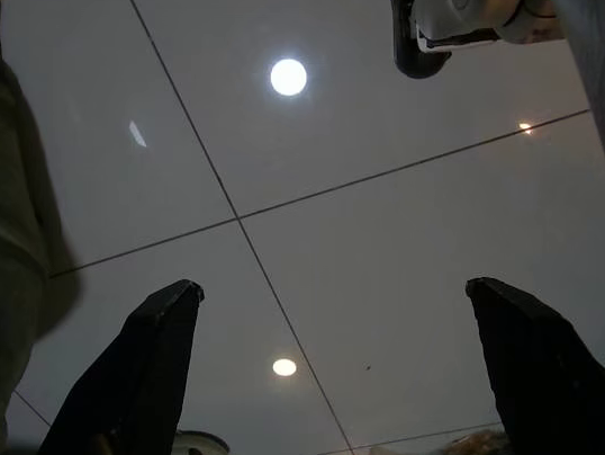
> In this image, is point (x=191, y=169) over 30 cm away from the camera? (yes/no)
Yes
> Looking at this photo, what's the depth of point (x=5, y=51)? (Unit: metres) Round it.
That's 0.57 m.
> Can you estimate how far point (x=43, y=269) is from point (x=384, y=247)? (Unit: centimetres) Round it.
Roughly 51 cm in a straight line.
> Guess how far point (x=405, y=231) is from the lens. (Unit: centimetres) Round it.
Looks like 68 cm.
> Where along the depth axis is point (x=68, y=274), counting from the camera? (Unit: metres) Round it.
I'd estimate 0.74 m.
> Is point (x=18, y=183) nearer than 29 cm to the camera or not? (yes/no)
No
